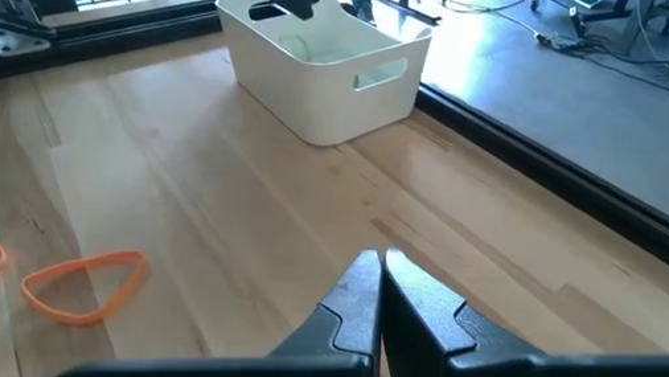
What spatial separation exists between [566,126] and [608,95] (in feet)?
1.511

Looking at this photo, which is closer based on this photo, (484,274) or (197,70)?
(484,274)

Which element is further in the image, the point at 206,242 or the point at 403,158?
the point at 403,158

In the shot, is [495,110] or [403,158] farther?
[495,110]

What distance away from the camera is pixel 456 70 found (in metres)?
2.440

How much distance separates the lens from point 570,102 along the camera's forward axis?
2.153 metres

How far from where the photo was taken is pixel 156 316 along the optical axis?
249 millimetres

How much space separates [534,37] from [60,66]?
2.966 metres

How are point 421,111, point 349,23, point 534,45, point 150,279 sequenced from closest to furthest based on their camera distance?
point 150,279, point 421,111, point 349,23, point 534,45

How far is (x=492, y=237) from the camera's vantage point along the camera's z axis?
29.9cm

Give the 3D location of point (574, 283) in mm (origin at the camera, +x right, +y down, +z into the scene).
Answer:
(154, 61, 269)

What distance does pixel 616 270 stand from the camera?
0.906 ft

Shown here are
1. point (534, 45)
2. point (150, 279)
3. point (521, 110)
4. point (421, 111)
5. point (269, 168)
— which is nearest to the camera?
point (150, 279)

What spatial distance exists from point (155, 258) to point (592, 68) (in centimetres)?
282.5

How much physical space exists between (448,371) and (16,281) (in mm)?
302

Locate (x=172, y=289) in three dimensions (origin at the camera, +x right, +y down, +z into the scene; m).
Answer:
(-0.099, 0.062, 0.264)

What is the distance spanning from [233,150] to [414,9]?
3165mm

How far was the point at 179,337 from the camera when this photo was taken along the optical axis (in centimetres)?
23.9

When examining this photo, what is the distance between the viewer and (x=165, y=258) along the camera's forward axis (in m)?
0.282

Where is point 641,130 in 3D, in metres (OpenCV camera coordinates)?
(1.441, -0.273, 1.963)

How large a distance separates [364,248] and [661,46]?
319.7cm

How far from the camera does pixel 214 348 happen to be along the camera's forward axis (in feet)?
0.769

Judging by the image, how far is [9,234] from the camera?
0.976ft
